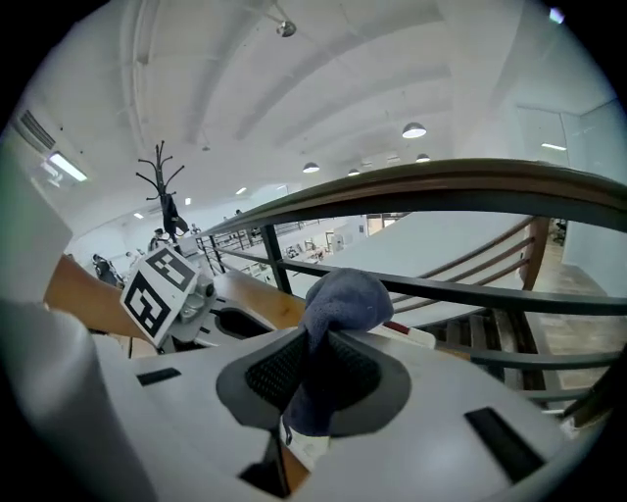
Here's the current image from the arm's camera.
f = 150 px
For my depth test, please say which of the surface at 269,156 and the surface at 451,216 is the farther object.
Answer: The surface at 269,156.
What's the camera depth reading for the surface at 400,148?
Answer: ~5.67m.
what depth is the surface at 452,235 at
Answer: ~1.28m.
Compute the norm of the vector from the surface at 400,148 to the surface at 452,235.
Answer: ~7.05m.
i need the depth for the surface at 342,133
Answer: ~4.68m.
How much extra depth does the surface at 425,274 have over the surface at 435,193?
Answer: ~1.44m.
